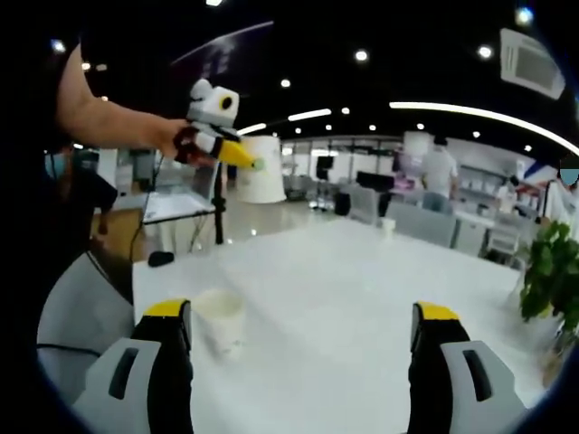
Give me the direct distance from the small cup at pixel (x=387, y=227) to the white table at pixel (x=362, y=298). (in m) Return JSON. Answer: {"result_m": 0.587}
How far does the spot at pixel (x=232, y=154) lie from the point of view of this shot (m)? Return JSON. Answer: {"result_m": 0.216}
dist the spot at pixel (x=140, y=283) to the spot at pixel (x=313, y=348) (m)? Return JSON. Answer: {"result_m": 0.466}
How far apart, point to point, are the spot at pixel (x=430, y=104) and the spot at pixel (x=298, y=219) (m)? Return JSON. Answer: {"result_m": 3.696}
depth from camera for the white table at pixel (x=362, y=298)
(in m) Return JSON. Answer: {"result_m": 0.438}
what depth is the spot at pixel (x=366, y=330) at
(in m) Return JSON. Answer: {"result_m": 0.328}
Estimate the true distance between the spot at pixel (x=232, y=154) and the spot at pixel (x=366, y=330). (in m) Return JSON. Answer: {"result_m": 0.395}
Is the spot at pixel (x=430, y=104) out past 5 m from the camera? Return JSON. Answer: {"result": false}
